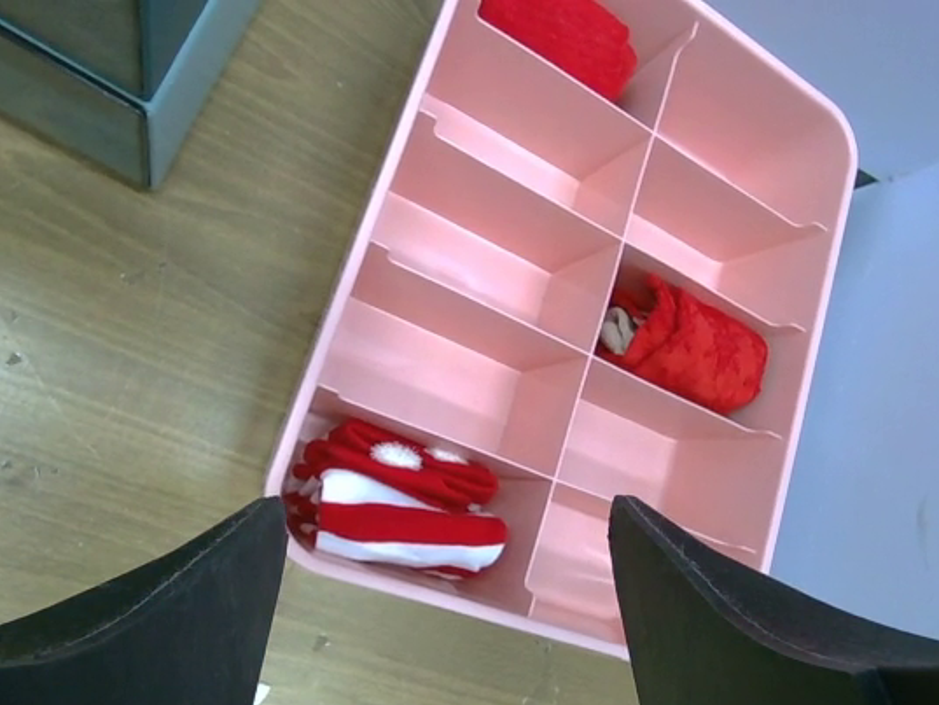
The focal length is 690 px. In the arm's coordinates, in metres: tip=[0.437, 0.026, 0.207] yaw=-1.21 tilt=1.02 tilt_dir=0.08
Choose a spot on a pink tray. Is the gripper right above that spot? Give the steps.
Pink tray: at (528, 193)
Going straight down, the gripper lands at: (317, 501)
Gap right in the picture ≈ 0.092 m
Gap up in the picture ≈ 0.137 m
Picture right, in the arm's axes = (cos(yaw), sin(yaw)) = (cos(-1.21), sin(-1.21)) = (0.353, -0.936)
Picture up, in the arm's axes = (-sin(yaw), cos(yaw)) = (0.936, 0.353)
Move = gap right * picture right + gap up * picture up = 0.092 * (0.353, -0.936) + 0.137 * (0.936, 0.353) = (0.161, -0.038) m
New position = tip + move = (0.437, 0.026) + (0.161, -0.038) = (0.598, -0.012) m
Distance to move = sqrt(0.161^2 + (-0.038)^2) = 0.165 m
Lined up (within 0.02 m)? 0.165 >= 0.02, so no
